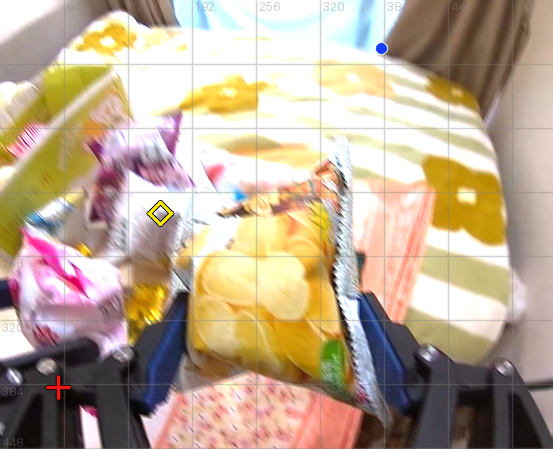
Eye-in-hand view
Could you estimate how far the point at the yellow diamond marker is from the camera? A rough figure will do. Roughly 9 inches.
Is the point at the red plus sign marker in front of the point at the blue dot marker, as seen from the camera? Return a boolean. true
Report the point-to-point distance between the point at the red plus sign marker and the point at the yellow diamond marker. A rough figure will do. approx 8 inches
